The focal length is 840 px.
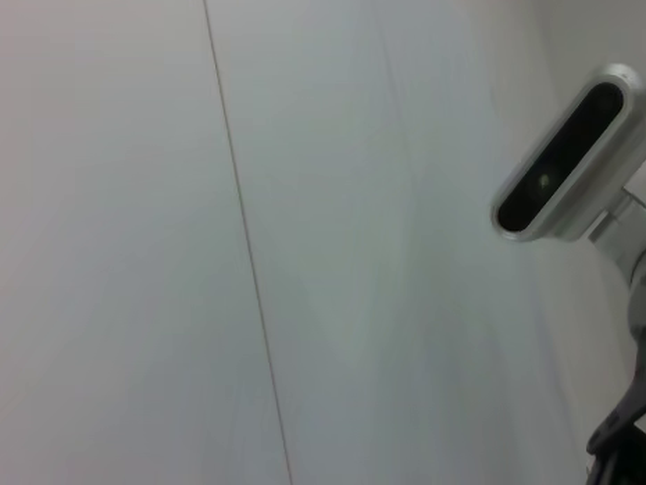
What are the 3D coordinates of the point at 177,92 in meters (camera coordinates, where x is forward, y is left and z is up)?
(0.717, 0.122, 0.125)

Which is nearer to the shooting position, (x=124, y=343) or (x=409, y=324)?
(x=124, y=343)

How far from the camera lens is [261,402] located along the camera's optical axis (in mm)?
687

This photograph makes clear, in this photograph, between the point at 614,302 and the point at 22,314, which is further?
the point at 614,302

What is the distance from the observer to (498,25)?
1.575 m

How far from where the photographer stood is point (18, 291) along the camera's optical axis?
52.6 centimetres

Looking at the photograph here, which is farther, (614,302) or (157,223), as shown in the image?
(614,302)

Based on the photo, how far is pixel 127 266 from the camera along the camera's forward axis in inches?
23.95

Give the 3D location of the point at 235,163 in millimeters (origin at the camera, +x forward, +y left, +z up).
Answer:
(755, 78, 70)

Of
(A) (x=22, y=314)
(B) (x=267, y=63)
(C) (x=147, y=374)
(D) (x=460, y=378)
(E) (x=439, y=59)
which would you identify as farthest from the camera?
(E) (x=439, y=59)

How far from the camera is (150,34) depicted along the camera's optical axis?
71.2 centimetres

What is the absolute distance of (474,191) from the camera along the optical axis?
123.1cm

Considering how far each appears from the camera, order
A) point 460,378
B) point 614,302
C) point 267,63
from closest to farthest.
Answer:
point 267,63, point 460,378, point 614,302

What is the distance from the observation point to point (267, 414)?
687 millimetres

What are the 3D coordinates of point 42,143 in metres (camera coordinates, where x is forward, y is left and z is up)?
(0.579, 0.189, 0.066)

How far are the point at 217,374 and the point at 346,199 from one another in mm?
313

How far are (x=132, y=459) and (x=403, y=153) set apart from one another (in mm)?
606

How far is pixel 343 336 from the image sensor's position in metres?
0.820

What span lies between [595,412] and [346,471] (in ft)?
2.545

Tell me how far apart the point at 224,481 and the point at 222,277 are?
16.5cm

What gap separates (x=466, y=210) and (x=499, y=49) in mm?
486

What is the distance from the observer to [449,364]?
0.994 metres

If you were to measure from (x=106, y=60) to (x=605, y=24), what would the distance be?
4.386ft
